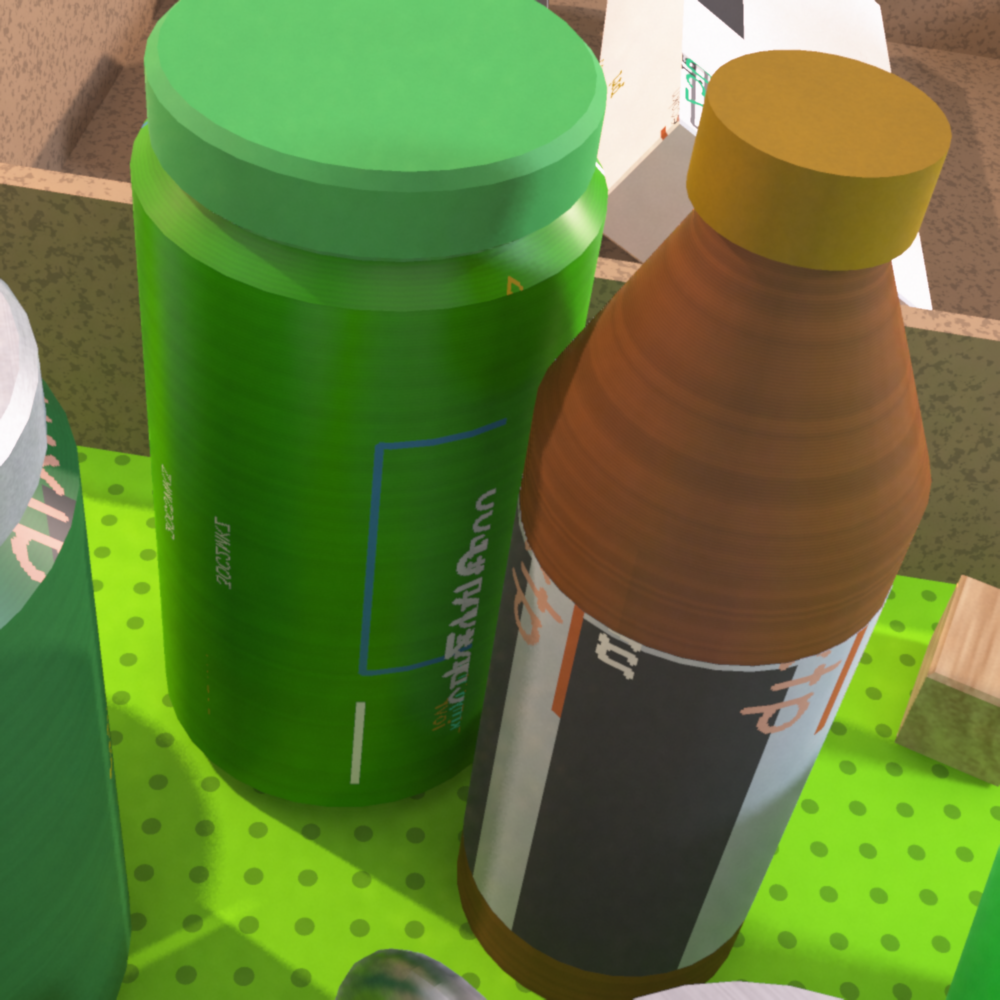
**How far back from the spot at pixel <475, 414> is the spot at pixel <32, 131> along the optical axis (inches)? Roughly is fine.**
Along the optical axis, the spot at pixel <32, 131> is offset behind the spot at pixel <475, 414> by 8 inches.

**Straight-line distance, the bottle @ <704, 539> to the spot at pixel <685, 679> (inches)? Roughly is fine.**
As the crow flies, the bottle @ <704, 539> to the spot at pixel <685, 679> is 1 inch.

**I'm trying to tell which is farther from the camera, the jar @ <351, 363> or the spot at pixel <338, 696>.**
Out of the jar @ <351, 363> and the spot at pixel <338, 696>, the one further from the camera is the spot at pixel <338, 696>.

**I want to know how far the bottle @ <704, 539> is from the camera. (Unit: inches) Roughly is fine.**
The bottle @ <704, 539> appears at a camera distance of 8 inches.

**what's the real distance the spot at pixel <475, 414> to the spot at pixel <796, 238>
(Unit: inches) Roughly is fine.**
In the real scene, the spot at pixel <475, 414> and the spot at pixel <796, 238> are separated by 3 inches, point to point.

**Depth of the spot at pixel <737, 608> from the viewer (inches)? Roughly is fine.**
Measured from the camera, the spot at pixel <737, 608> is 8 inches away.

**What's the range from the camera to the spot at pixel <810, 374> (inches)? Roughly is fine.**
The z-distance from the camera to the spot at pixel <810, 374> is 7 inches.

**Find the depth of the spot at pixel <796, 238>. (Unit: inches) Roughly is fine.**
From where the picture was taken, the spot at pixel <796, 238> is about 7 inches away.

